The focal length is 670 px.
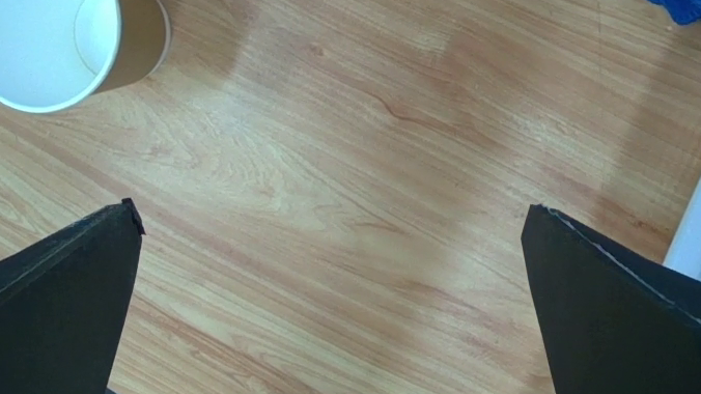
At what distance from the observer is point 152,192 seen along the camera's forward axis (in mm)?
421

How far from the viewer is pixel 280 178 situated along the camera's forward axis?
1.336ft

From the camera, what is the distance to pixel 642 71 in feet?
1.199

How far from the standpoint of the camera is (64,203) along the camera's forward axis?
0.432 m

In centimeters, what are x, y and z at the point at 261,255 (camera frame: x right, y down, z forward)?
(-5.5, 3.5, 41.7)

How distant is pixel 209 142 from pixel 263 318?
0.115 m

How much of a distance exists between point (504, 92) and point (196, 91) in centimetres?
18.4

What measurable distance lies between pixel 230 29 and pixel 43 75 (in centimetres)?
10.9

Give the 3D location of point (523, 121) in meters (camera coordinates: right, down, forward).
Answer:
(0.097, -0.043, 0.380)

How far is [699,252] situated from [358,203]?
7.33 inches

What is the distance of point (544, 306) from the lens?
137mm

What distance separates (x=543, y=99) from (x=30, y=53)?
287mm

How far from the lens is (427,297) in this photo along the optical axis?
0.406 m

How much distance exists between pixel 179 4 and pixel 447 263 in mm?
224

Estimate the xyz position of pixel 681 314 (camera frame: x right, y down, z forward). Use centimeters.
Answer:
(4.2, 1.5, 8.7)

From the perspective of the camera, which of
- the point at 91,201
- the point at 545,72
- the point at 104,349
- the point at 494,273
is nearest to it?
the point at 104,349

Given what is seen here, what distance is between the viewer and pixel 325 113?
396 millimetres

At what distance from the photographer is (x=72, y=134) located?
0.422 m

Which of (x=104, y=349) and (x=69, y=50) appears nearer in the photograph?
(x=104, y=349)

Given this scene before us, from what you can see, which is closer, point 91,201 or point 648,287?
point 648,287

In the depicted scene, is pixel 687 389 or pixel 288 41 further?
pixel 288 41

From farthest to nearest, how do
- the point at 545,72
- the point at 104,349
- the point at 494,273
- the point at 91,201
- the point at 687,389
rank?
the point at 91,201 → the point at 494,273 → the point at 545,72 → the point at 104,349 → the point at 687,389

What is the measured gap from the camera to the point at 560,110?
37.6cm
